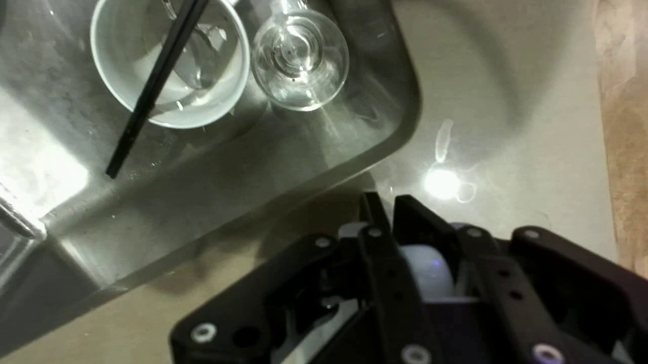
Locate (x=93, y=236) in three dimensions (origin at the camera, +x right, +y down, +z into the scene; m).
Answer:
(-0.252, 0.058, 0.403)

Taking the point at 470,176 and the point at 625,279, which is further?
the point at 470,176

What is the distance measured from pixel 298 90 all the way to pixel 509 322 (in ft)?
1.029

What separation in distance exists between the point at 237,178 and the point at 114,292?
17.9cm

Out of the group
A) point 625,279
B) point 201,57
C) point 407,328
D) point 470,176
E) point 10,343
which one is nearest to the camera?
point 407,328

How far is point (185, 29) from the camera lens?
259 millimetres

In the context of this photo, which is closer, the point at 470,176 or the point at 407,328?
the point at 407,328

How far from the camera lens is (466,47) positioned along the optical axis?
0.191m

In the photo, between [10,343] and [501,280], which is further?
[10,343]

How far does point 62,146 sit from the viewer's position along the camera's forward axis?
367 mm

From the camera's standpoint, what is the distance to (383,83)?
257 millimetres

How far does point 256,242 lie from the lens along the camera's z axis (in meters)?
0.228

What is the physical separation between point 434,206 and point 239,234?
0.400 ft

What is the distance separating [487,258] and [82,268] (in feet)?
1.465

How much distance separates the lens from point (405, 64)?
203mm

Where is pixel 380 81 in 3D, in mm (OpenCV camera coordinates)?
(38, -72, 262)

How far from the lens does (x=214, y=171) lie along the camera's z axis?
38.9 cm

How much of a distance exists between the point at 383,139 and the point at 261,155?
0.613 feet

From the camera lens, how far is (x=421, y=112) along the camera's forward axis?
205 millimetres

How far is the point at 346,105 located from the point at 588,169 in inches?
7.56

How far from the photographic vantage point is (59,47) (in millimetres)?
331

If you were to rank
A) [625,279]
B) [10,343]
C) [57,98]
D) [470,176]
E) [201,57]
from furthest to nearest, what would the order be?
[57,98] → [201,57] → [10,343] → [470,176] → [625,279]

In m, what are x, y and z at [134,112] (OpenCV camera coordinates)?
(-0.144, -0.053, 0.279)
